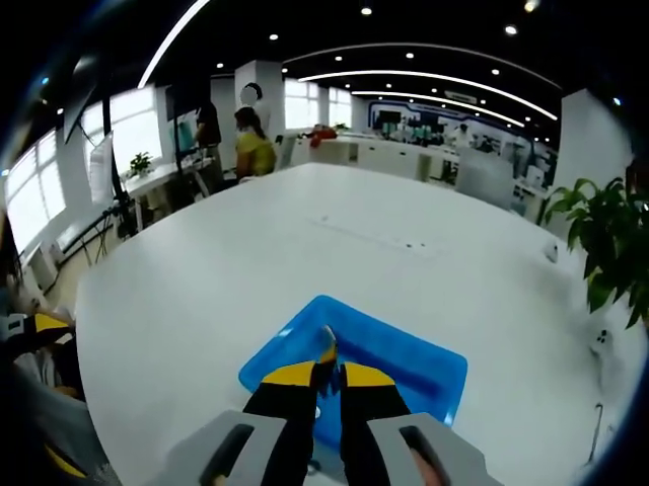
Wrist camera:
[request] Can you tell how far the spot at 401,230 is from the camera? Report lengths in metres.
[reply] Estimated at 0.455 metres.
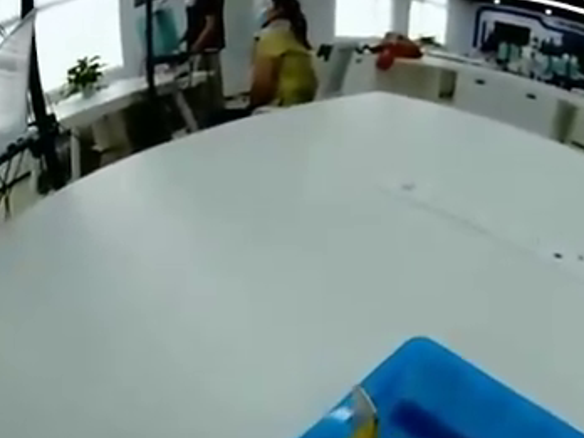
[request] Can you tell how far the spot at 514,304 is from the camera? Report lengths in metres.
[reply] Estimated at 0.244 metres.
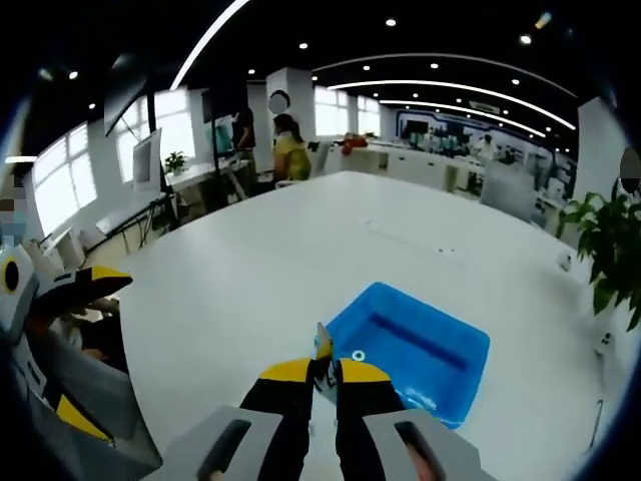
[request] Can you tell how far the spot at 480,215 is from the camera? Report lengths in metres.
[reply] Estimated at 0.613 metres.
